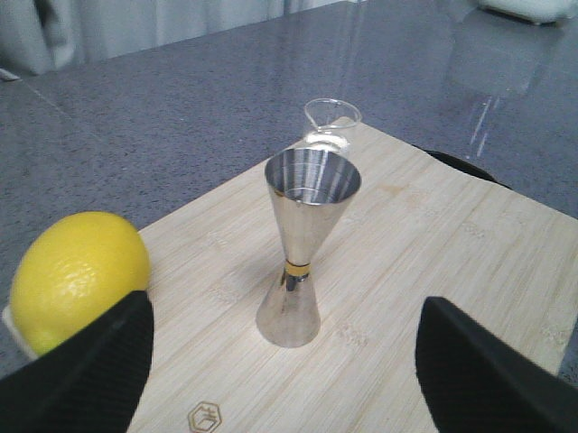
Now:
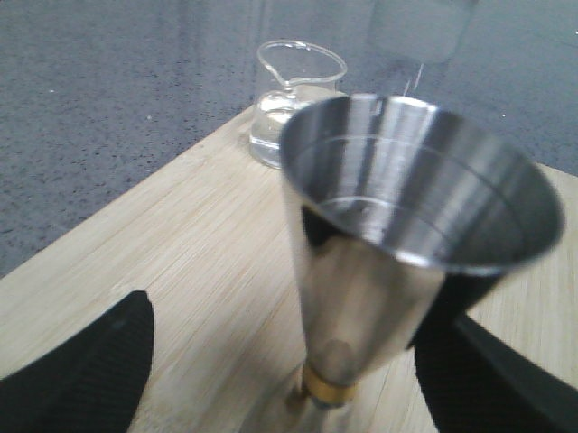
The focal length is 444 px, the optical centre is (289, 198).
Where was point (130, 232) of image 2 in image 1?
[220, 206]
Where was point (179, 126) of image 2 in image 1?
[258, 147]
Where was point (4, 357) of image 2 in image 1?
[156, 256]
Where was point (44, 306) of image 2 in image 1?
[174, 237]
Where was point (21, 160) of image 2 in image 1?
[163, 162]
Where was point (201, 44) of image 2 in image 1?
[284, 88]
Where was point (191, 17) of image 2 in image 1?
[280, 66]
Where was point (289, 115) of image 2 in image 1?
[323, 145]
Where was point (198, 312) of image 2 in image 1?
[250, 251]
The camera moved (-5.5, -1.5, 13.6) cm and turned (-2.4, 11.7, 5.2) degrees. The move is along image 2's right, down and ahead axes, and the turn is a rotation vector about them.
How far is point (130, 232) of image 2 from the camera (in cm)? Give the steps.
Same point in image 1: (220, 206)
Lens distortion: small
Corrected for the turn = (220, 206) rotated by (2.4, -11.7, -5.2) degrees = (123, 198)
Parallax in y = 198 - 232 = -34 px
Pixels from centre = 198 - 198 = 0 px
Depth = (focal length * move down - pixels from centre * move ahead) / parallax = (444 * (-1.5) - 0 * 13.6) / (-34) = (-666 - 0) / (-34) = -666 / (-34) = 19.6 cm
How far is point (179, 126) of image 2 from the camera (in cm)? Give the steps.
Same point in image 1: (258, 147)
Lens distortion: small
Corrected for the turn = (258, 147) rotated by (2.4, -11.7, -5.2) degrees = (158, 133)
Parallax in x = 158 - 179 = -21 px
Pixels from centre = 158 - 289 = -131 px
Depth = (focal length * move right - pixels from centre * move ahead) / parallax = (444 * (-5.5) - (-131) * 13.6) / (-21) = (-2442 - (-1781.6)) / (-21) = -660.4 / (-21) = 31.4 cm
